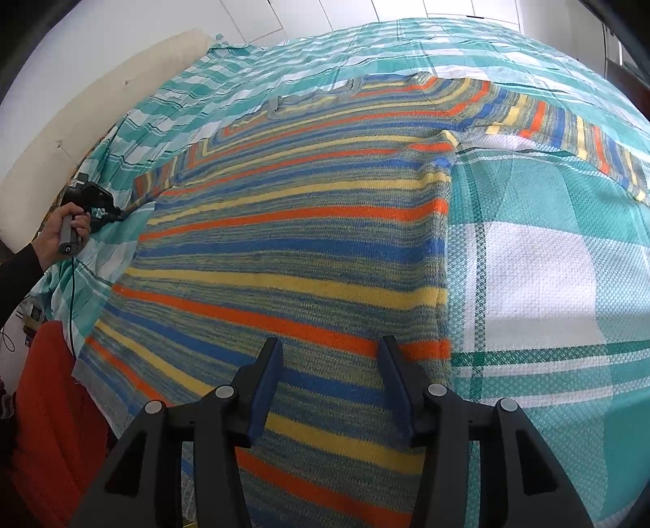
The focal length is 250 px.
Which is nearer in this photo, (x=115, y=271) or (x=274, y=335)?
(x=274, y=335)

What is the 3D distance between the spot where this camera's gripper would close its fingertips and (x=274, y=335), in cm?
3.2

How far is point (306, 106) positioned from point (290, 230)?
0.860 ft

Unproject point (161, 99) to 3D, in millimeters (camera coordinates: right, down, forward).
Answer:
(-660, -707, 618)

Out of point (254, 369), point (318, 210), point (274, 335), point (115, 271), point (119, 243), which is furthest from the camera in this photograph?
point (119, 243)

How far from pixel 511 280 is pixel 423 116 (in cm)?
19.3

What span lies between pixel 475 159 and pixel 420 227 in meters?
0.086

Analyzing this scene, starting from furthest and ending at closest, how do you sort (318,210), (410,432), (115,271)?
(115,271) → (318,210) → (410,432)

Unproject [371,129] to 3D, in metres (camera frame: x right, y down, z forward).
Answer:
(0.042, -0.148, 0.212)

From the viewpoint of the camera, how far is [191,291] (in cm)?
17.7

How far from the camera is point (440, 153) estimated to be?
0.538ft

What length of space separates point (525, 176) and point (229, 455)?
0.707ft

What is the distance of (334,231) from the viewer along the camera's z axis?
155mm

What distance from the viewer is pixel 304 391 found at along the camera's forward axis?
112 millimetres

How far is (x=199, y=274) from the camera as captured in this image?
0.599 ft

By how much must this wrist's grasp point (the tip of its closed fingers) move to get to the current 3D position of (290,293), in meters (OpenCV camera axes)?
(-0.024, -0.029, 0.014)

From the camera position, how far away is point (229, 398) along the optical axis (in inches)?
2.76

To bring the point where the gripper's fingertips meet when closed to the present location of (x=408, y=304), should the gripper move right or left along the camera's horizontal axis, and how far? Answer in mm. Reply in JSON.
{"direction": "right", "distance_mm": 37}

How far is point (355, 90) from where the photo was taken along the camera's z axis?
285mm

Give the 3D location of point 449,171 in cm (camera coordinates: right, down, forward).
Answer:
(8.5, -7.7, 15.1)

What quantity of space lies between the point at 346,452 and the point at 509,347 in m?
0.085

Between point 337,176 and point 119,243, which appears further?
point 119,243

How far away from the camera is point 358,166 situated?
0.183 metres

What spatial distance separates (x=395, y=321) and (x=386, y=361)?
2.4 cm

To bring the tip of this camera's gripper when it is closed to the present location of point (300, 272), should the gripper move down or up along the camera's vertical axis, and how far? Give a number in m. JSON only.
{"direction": "up", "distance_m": 0.040}

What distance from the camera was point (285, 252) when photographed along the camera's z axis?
16.0 centimetres

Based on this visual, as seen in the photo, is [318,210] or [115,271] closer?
[318,210]
